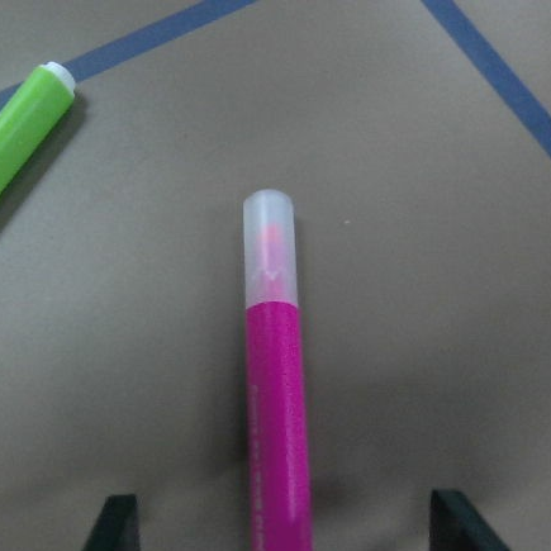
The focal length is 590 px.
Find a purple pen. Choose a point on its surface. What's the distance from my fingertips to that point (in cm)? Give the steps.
Where the fingertips would meet: at (281, 516), depth: about 16.0 cm
Purple pen: at (276, 411), depth: about 15.9 cm
Ahead = object depth - fingertip depth = 15.9 - 16.0 = -0.1 cm
Right of the fingertips: about -0.1 cm
Down from the fingertips: about -2.9 cm
Distance = sqrt(ahead^2 + right^2 + down^2) = sqrt((-0.1)^2 + (-0.1)^2 + (-2.9)^2) = 2.9 cm
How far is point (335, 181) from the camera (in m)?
0.193
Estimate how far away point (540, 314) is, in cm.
17.6
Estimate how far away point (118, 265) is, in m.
0.187
